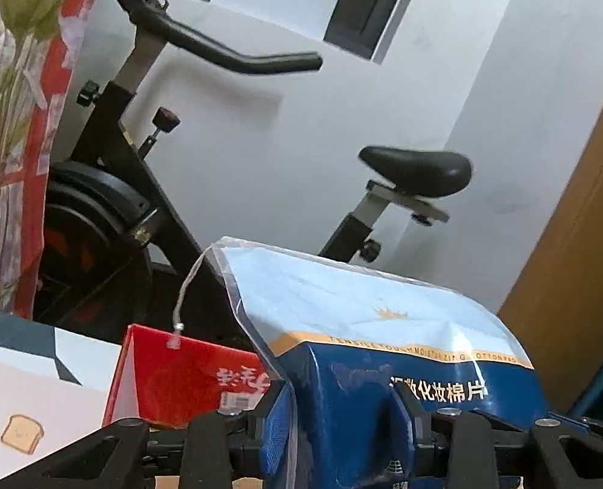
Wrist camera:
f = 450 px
> closest to cam between point x=471, y=248 and point x=152, y=468?
A. point x=471, y=248
B. point x=152, y=468
B
> depth of point x=565, y=162
A. 0.41 metres
B. 0.13 metres
C. 0.23 metres
D. 0.72 metres
D
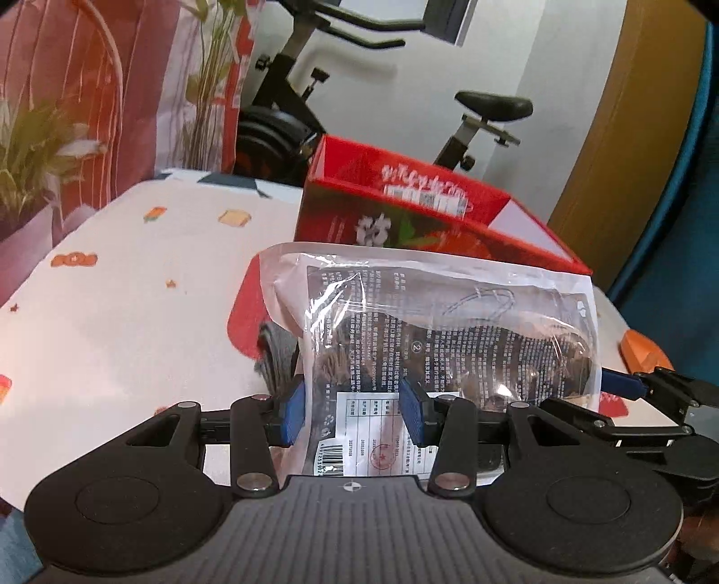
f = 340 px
> closest to cam between point x=372, y=103 and point x=216, y=137?
A. point x=372, y=103
B. point x=216, y=137
B
> depth of point x=554, y=200
A. 0.76 metres
B. 1.27 metres
A
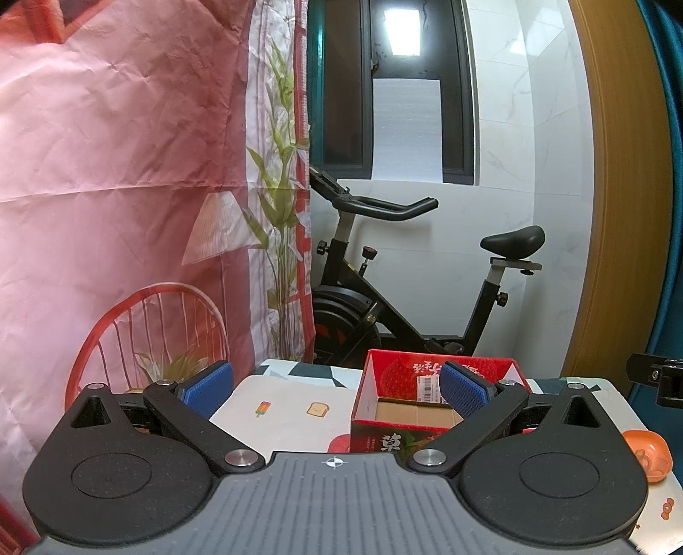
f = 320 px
> closest to cam between point x=234, y=264 and point x=315, y=15?
A. point x=315, y=15
B. point x=234, y=264
B
> depth of point x=422, y=432
A. 0.18 metres
B. 0.57 metres
C. 0.39 metres
D. 0.27 metres
C
